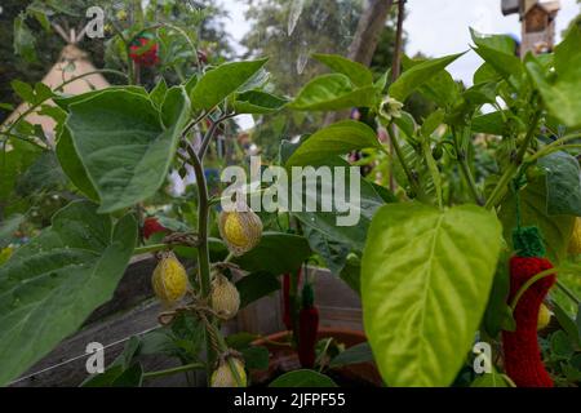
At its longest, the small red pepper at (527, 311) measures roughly 120 mm.
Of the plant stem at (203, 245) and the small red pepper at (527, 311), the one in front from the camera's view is the small red pepper.
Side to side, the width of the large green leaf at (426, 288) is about 80 mm.
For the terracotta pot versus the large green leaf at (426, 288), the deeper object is the terracotta pot.
